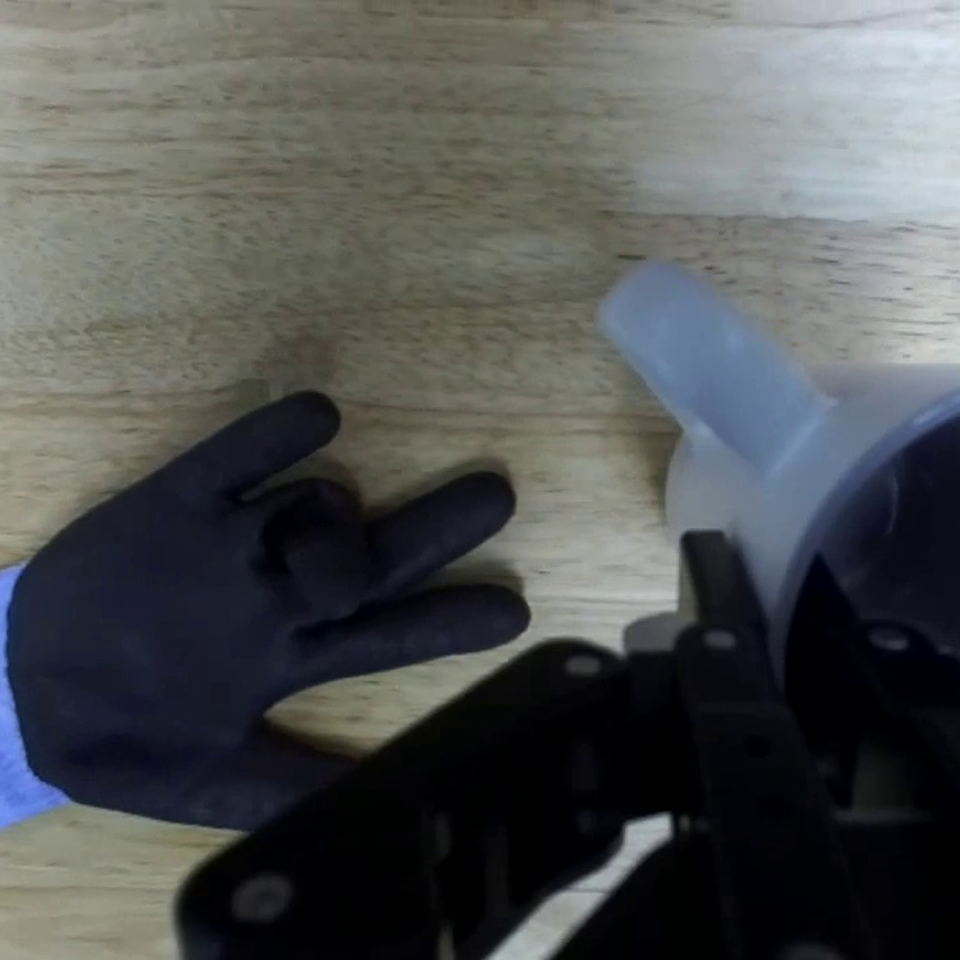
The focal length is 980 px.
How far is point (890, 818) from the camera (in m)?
0.10
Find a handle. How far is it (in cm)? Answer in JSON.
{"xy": [728, 384], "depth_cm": 17.9}
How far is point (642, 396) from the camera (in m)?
0.28
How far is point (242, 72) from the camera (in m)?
0.27
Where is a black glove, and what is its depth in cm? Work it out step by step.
Location: (207, 598)
Endpoints: (28, 760), (480, 473)
Apparent size = √((480 - 28)² + (760 - 473)²) = 535 px
Actual size ≈ 15.6 cm
Distance = focal length × actual size / apparent size = 980 × 15.6 / 535 = 28.6 cm
